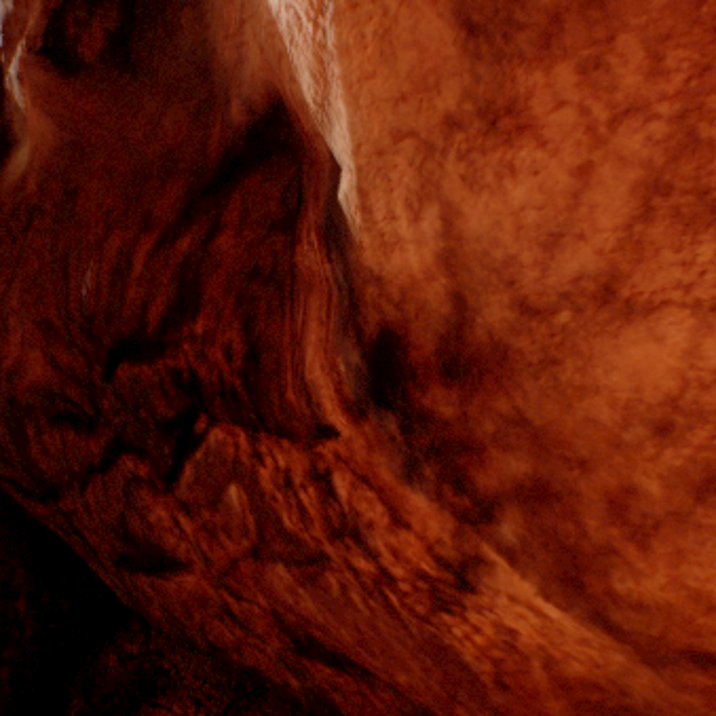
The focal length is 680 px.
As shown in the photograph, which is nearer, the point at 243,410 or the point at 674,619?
the point at 674,619

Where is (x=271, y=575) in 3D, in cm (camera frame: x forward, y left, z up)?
(604, 78, -189)

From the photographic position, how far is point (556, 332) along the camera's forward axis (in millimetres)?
3524

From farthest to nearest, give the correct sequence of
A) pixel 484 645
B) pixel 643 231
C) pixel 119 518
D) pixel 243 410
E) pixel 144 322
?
pixel 119 518 > pixel 144 322 > pixel 243 410 > pixel 484 645 > pixel 643 231

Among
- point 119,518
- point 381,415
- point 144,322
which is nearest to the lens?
point 381,415

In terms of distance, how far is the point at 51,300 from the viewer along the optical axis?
23.1ft

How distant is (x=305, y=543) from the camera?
556cm

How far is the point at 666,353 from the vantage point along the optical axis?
10.9 feet

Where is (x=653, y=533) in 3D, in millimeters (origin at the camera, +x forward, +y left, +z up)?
(3764, -1540, -906)

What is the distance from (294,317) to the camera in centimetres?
514

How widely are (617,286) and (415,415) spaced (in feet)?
5.03

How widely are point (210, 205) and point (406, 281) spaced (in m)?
2.60

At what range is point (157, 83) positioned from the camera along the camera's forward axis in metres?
6.20

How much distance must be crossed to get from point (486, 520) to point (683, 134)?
2.46m

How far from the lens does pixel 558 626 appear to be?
175 inches

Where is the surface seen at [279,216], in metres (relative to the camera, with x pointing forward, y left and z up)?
(5.46, 0.66, 1.18)

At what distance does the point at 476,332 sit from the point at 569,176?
992 mm

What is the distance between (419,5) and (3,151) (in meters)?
7.20

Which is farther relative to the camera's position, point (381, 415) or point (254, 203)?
point (254, 203)

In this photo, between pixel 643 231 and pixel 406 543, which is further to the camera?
pixel 406 543

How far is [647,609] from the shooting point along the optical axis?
157 inches

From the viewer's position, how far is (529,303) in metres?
3.54

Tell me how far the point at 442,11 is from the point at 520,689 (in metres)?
4.63
